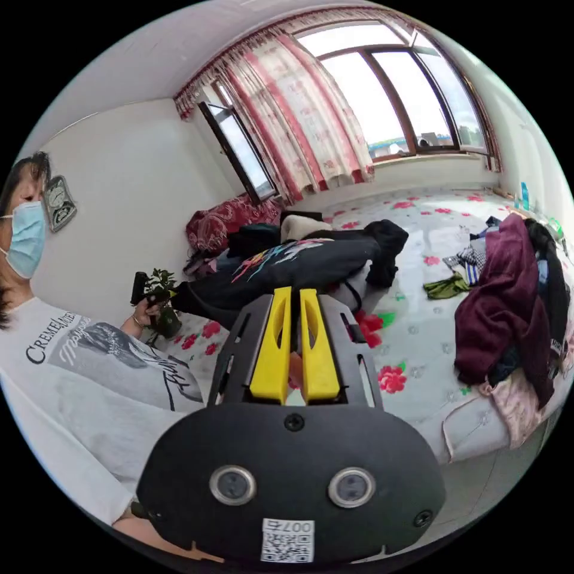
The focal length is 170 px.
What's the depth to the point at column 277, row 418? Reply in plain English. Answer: The point at column 277, row 418 sits about 1.8 inches away.
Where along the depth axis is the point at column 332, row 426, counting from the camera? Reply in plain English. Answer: About 1.7 inches from the camera.
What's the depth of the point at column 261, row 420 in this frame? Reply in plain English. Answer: Depth: 1.7 inches.
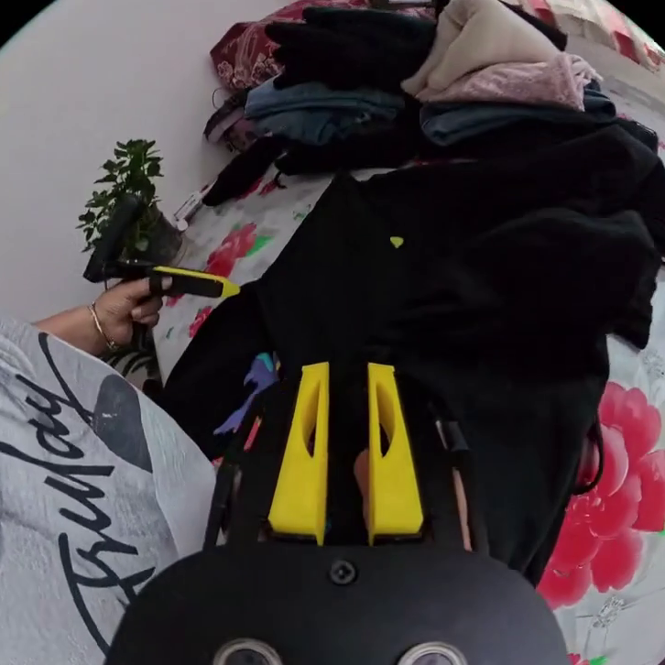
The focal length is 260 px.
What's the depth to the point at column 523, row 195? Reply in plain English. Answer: The point at column 523, row 195 sits about 10.5 inches away.
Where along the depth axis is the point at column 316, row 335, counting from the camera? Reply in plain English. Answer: About 14.5 inches from the camera.
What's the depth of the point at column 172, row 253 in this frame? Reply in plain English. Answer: Depth: 37.5 inches.
